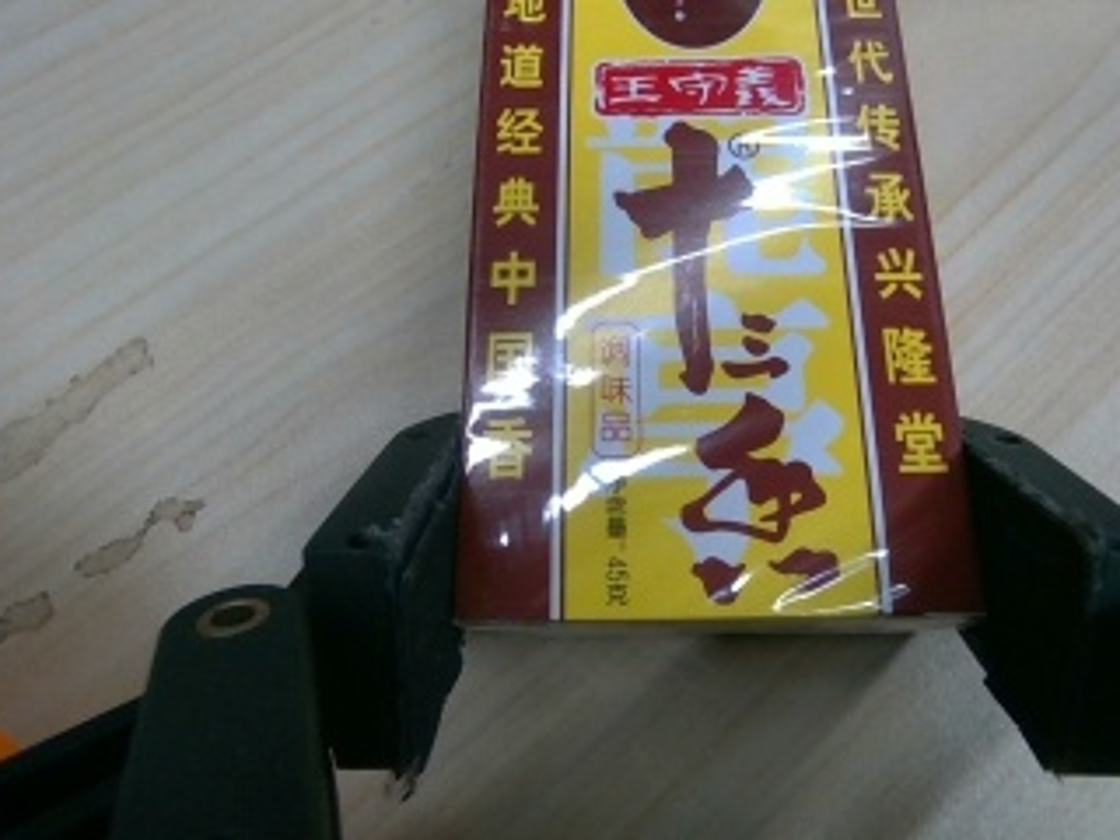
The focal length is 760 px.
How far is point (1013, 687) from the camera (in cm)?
7.7
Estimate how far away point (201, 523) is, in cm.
10.8
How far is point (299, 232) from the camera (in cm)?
12.2
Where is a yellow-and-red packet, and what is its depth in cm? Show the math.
Position in the image: (715, 481)
Endpoints: (470, 311), (939, 311)
Size in pixels = 939 - 470 = 469 px
Real size ~ 5.2 cm
Distance = focal length * real size / size in pixels = 760 * 5.2 / 469 = 8.4 cm
